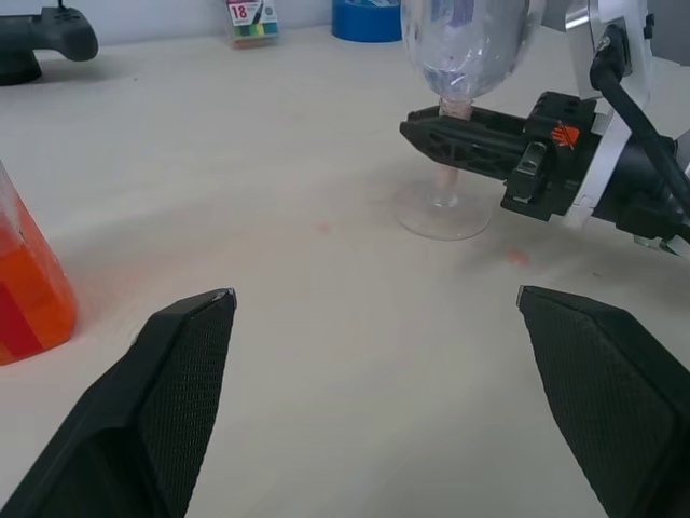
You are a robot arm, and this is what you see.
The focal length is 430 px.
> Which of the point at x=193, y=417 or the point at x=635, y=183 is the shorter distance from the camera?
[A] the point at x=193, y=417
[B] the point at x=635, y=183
[A] the point at x=193, y=417
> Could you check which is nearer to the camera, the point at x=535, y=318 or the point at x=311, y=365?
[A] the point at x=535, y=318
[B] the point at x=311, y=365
[A] the point at x=535, y=318
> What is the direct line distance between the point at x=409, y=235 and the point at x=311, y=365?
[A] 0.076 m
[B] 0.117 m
[B] 0.117 m
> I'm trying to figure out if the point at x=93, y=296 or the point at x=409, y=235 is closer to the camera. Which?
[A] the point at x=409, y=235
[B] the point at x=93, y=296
[B] the point at x=93, y=296
